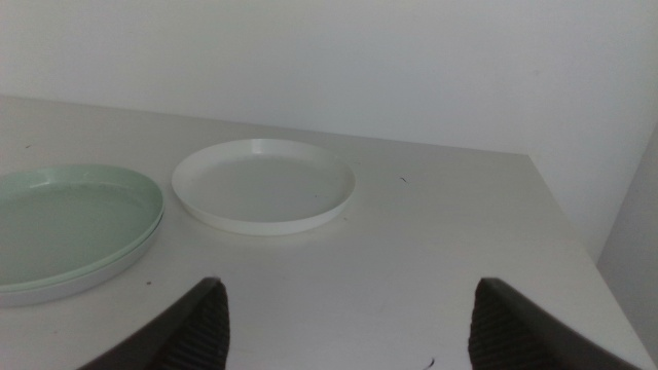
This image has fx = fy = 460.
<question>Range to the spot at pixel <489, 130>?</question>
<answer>about 630mm</answer>
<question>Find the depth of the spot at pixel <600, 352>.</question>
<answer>about 82mm</answer>
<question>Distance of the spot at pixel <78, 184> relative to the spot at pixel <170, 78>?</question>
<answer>about 232mm</answer>
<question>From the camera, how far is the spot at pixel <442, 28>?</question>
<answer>about 571mm</answer>
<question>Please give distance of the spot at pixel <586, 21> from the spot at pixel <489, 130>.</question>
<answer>about 167mm</answer>
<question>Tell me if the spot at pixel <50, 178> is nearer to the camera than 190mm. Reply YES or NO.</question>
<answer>NO</answer>
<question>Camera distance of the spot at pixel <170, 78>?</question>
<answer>about 642mm</answer>
